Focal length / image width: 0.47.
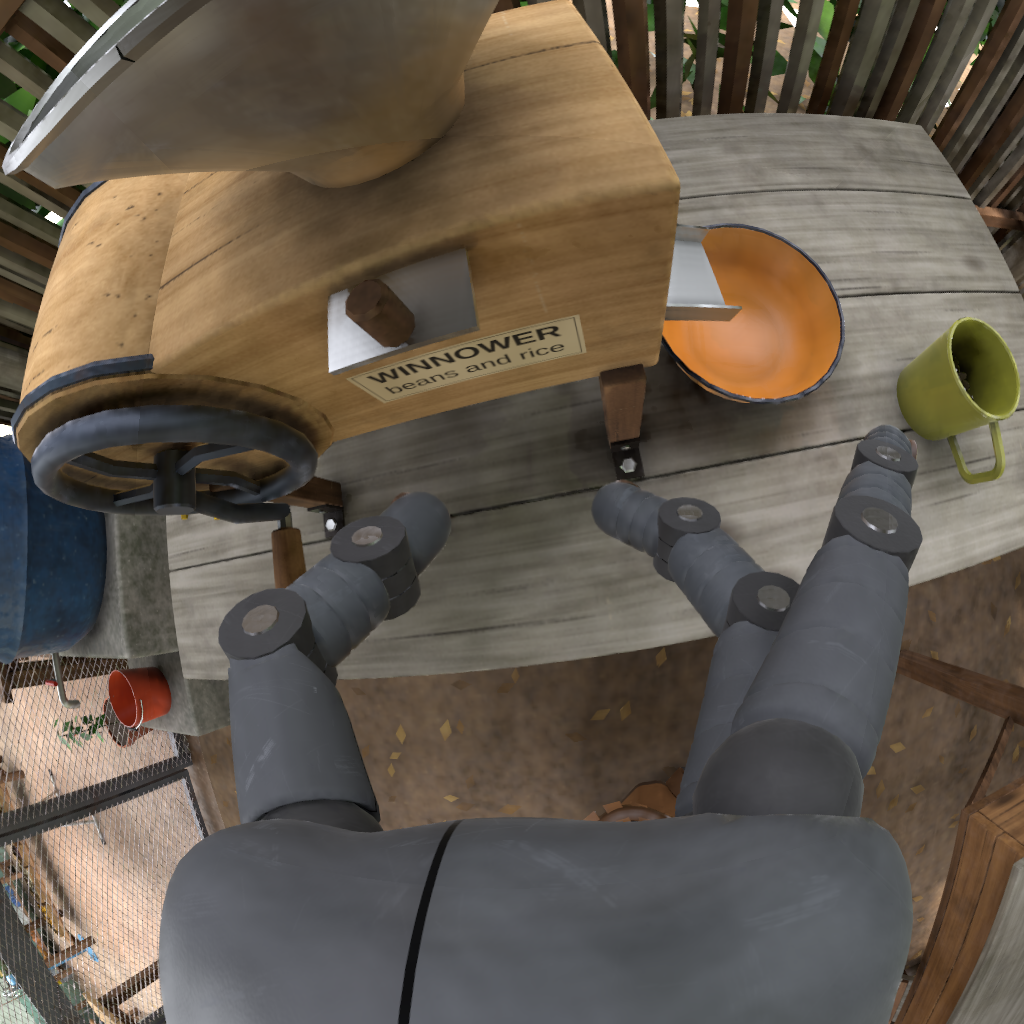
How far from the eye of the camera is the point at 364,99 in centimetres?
8.3

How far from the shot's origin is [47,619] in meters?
0.641

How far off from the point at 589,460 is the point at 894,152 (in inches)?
23.80

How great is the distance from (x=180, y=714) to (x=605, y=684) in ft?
3.809

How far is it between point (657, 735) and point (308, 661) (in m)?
1.234

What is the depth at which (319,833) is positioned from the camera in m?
0.040

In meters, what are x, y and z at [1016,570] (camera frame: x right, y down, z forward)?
(1.546, 0.179, 0.874)

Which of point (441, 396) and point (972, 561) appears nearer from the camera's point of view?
point (441, 396)

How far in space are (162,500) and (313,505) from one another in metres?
0.207

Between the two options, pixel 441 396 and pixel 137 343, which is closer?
pixel 137 343

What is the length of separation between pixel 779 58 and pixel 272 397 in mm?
1544

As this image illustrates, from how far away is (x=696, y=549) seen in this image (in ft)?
0.336

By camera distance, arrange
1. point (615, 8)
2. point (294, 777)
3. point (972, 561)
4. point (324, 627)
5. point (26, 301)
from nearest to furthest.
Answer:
1. point (294, 777)
2. point (324, 627)
3. point (972, 561)
4. point (615, 8)
5. point (26, 301)

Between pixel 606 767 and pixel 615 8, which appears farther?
pixel 606 767

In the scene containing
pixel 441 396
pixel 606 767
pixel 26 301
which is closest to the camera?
pixel 441 396

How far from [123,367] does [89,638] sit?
115.3 cm

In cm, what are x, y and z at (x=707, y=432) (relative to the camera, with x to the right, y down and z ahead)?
(17.0, -6.9, 39.0)

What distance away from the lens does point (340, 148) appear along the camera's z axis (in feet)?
0.349

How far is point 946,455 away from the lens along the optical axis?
330mm

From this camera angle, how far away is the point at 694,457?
0.391 metres

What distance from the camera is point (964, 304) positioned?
328mm

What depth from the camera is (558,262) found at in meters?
0.149

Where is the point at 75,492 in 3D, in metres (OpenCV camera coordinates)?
(-0.276, -0.012, 0.214)
